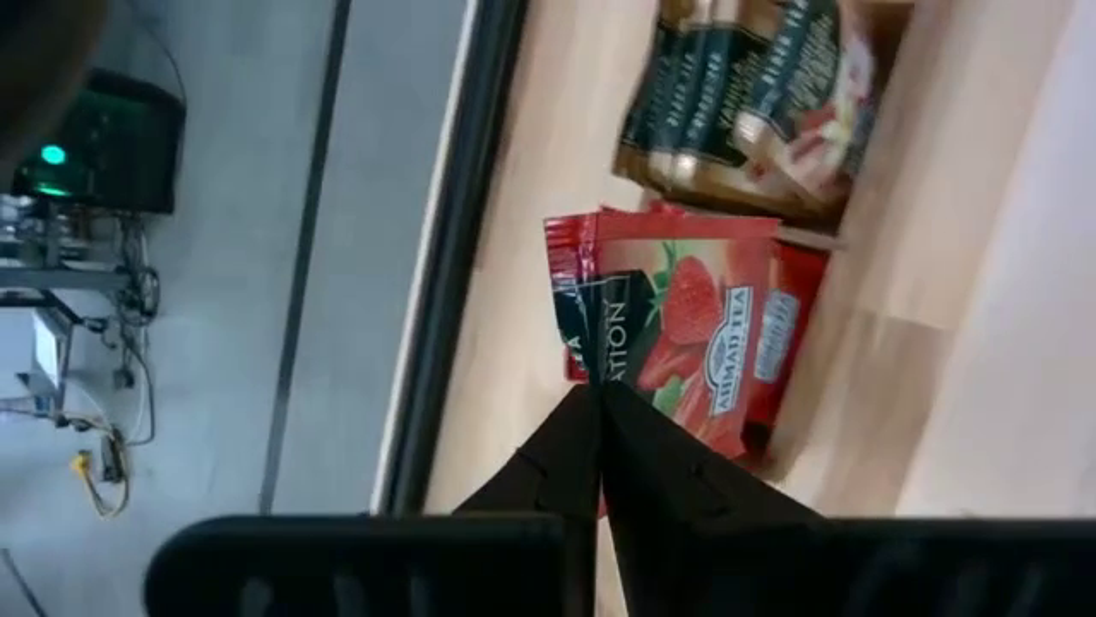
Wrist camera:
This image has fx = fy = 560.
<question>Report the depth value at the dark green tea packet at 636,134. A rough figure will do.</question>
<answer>The distance between the camera and the dark green tea packet at 636,134 comes out to 19 cm.</answer>
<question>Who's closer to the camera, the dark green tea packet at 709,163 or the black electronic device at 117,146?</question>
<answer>When the dark green tea packet at 709,163 and the black electronic device at 117,146 are compared by distance to the camera, the closer is the dark green tea packet.</answer>
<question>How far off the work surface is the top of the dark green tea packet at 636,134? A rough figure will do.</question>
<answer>Measured up from the work surface, the highest point of the dark green tea packet at 636,134 is at 7 cm.</answer>
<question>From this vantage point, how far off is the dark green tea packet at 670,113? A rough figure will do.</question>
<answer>From the viewpoint of this photo, the dark green tea packet at 670,113 is 19 cm away.</answer>
